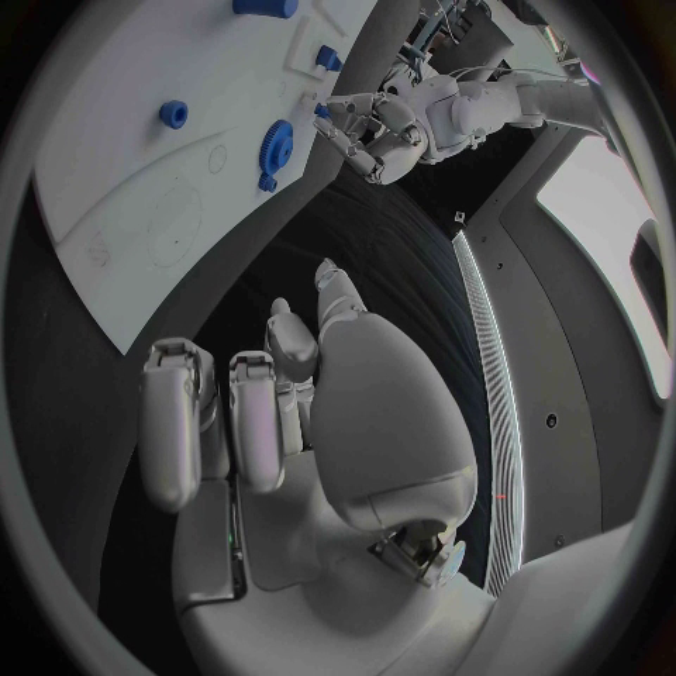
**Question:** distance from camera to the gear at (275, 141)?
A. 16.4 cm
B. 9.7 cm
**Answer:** A

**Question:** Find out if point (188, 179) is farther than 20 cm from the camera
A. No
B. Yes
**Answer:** A

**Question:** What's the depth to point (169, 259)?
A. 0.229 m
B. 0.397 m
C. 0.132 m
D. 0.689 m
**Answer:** C

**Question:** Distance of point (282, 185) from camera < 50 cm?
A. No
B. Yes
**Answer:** B

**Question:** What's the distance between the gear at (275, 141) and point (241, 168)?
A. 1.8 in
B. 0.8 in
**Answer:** A

